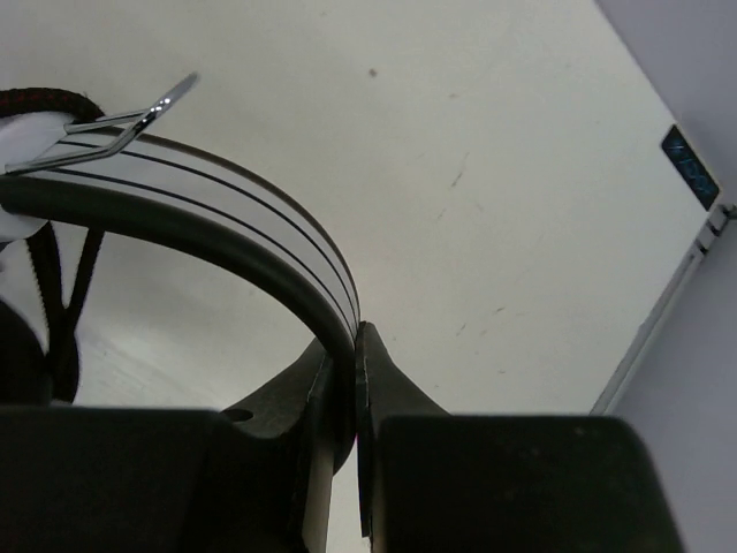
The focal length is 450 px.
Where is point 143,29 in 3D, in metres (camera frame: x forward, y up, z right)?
(0.299, 0.170, -0.151)

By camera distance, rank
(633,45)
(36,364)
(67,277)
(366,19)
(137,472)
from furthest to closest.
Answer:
1. (633,45)
2. (366,19)
3. (67,277)
4. (36,364)
5. (137,472)

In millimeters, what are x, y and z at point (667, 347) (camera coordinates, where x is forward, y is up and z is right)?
(520, -74, 348)

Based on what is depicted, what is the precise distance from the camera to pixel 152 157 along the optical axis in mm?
95

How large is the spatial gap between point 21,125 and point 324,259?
6.9 cm

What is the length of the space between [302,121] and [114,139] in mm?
263

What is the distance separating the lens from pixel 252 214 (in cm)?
9.9

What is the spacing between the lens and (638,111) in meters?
0.460

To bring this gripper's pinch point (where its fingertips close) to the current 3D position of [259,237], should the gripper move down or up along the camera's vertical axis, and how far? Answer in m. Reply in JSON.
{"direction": "up", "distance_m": 0.026}

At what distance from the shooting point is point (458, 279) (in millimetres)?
401

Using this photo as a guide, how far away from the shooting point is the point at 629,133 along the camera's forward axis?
0.458 metres

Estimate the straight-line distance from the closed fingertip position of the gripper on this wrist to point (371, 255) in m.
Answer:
0.224

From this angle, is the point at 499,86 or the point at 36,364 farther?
the point at 499,86

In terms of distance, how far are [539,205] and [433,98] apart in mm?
143

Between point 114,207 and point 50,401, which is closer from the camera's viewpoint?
point 114,207

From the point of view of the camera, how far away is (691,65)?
42.9 cm

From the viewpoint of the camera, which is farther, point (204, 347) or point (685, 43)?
point (685, 43)

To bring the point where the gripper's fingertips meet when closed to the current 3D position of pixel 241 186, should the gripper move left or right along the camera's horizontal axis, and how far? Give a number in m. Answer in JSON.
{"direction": "left", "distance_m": 0.023}

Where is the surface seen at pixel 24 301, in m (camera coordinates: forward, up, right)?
(0.288, -0.012, -0.223)

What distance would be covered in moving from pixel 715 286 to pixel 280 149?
1.698 ft

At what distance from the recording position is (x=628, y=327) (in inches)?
18.96

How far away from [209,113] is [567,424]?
1.107 ft

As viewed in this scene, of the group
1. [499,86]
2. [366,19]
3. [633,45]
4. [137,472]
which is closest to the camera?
[137,472]

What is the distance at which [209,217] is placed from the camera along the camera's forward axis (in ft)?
0.297

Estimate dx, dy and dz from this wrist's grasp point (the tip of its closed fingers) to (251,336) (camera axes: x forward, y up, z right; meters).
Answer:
(0.192, -0.024, -0.082)

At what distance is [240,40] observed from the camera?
1.051ft

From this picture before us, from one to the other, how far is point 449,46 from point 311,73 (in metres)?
0.125
